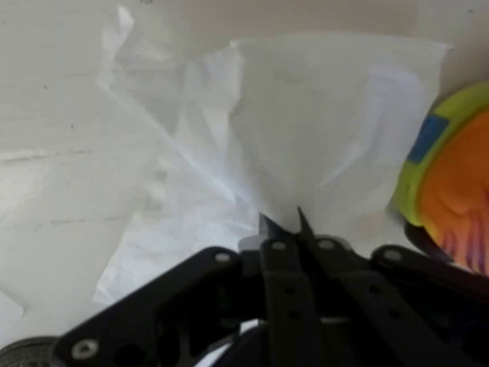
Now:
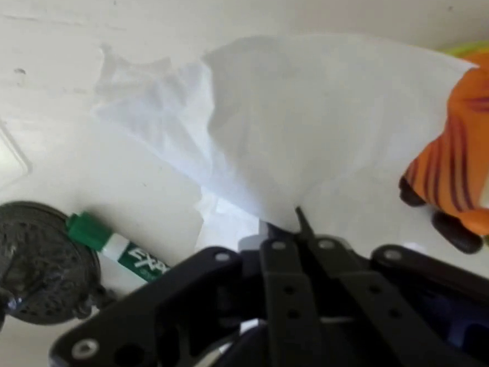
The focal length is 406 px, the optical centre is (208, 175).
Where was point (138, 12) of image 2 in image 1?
[102, 128]
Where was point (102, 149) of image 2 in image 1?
[99, 272]
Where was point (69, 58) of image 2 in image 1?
[37, 192]
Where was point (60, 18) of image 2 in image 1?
[13, 154]
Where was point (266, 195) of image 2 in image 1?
moved
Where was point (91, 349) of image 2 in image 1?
on the gripper
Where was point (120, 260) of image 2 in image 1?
out of view
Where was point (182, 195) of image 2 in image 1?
hidden
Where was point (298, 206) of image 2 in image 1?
moved
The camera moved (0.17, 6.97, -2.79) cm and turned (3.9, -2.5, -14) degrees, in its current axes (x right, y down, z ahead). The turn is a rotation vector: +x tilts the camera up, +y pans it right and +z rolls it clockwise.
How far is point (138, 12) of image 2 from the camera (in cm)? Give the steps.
Match in image 1: (102, 128)
Lens distortion: small
Corrected for the turn = (102, 128) rotated by (-3.9, 2.5, 14) degrees = (132, 134)
Shift in y = 134 - 12 = 122 px
Pixels from centre = 134 - 175 = -41 px
Depth = (focal length · move down - pixels from centre · move ahead) / shift = (406 · 6.97 - (-41) · (-2.79)) / 122 = (2829.82 - 114.39) / 122 = 2715.43 / 122 = 22.3 cm
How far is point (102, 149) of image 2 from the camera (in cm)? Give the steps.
Match in image 1: (99, 272)
Lens distortion: small
Corrected for the turn = (99, 272) rotated by (-3.9, 2.5, 14) degrees = (92, 273)
Shift in y = 273 - 149 = 124 px
Pixels from centre = 273 - 175 = 98 px
Depth = (focal length · move down - pixels from centre · move ahead) / shift = (406 · 6.97 - 98 · (-2.79)) / 124 = (2829.82 - (-273.42)) / 124 = 3103.24 / 124 = 25.0 cm
